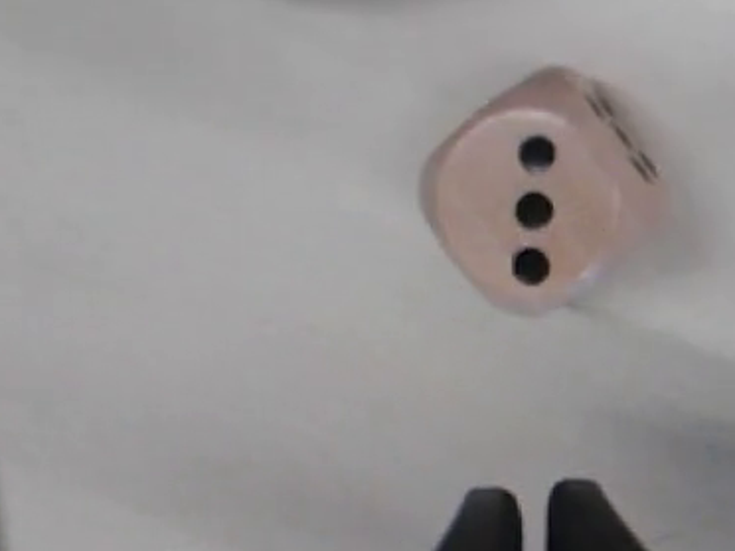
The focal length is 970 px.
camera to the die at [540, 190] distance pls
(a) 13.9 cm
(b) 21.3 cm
(a) 13.9 cm

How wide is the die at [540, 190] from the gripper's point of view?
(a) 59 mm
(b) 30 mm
(b) 30 mm

